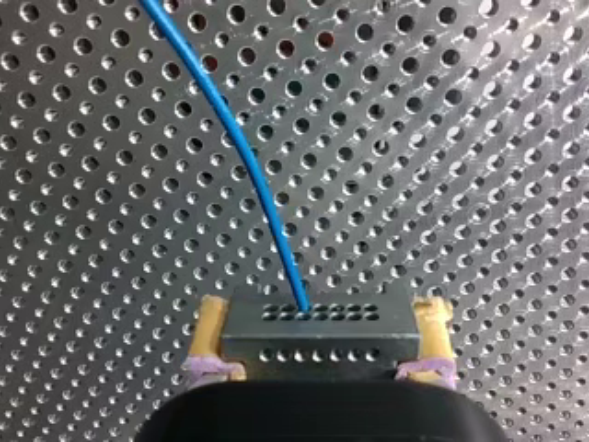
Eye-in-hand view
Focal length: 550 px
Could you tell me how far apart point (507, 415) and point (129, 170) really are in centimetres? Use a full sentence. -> As the crow flies, point (507, 415) to point (129, 170) is 30.2 cm.
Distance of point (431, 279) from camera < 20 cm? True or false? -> False
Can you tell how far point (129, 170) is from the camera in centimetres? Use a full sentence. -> The camera sees point (129, 170) at a depth of 31.6 cm.
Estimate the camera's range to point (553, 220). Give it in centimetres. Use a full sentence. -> The depth at point (553, 220) is 31.6 cm.
